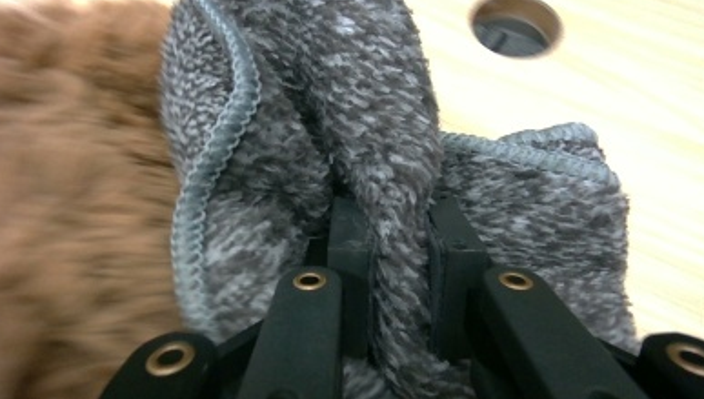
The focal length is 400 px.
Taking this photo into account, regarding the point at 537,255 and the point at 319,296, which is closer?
the point at 319,296

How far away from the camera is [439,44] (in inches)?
8.52

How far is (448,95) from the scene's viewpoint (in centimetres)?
20.3

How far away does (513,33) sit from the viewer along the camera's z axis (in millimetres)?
220

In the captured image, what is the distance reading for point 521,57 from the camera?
0.212 m

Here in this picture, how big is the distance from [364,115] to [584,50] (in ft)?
0.600

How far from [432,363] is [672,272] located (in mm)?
139

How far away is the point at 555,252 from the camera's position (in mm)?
103

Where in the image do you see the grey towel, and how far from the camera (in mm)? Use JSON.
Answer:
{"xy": [372, 119], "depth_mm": 89}

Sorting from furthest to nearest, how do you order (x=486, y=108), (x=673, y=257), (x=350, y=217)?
(x=486, y=108)
(x=673, y=257)
(x=350, y=217)

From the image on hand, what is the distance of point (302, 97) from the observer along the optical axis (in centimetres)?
10.0

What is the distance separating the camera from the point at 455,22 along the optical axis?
22.2cm

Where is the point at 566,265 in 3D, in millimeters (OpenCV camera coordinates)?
(56, 17, 102)

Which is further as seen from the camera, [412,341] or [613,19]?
[613,19]

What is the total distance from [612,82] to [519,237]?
0.488 ft

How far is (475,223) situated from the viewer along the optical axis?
10.9 cm

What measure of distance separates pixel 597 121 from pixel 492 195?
4.79 inches

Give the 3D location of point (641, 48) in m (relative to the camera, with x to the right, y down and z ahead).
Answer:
(0.156, -0.081, 0.208)
